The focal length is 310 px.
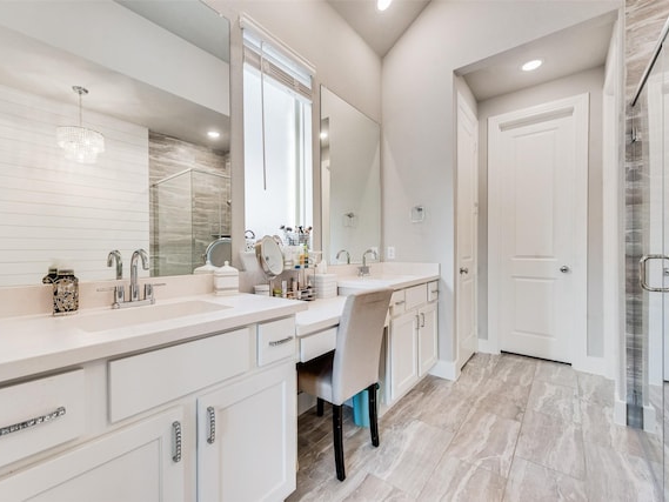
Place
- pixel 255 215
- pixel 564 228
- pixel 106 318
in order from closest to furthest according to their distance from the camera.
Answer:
1. pixel 106 318
2. pixel 255 215
3. pixel 564 228

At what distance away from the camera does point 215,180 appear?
1532 millimetres

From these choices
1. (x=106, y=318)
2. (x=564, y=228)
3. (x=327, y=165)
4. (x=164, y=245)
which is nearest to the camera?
(x=106, y=318)

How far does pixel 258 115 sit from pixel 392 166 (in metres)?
1.46

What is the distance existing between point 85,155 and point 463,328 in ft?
9.44

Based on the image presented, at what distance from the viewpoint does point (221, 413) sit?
95 centimetres

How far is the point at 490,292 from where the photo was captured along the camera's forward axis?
10.4ft

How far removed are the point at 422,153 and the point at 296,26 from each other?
1.34 m

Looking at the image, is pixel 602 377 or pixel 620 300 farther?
pixel 602 377

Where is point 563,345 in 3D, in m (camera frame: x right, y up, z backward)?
(2.10, -0.86, -2.87)

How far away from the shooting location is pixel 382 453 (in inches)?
64.1

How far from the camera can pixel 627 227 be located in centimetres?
186

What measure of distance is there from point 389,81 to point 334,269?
1865 millimetres

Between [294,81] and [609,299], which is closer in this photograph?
[294,81]

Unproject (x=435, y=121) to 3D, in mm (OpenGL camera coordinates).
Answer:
(830, 1069, -2556)

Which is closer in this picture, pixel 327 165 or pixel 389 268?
pixel 327 165

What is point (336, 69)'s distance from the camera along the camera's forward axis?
7.73 feet

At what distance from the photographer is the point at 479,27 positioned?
7.74 ft

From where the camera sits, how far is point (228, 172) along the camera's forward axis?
1.58 m

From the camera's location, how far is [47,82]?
3.37 feet

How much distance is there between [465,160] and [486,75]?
0.76 metres

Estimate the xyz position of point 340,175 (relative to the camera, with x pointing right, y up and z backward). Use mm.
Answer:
(42, 592, -2411)

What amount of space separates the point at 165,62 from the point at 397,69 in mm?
2123
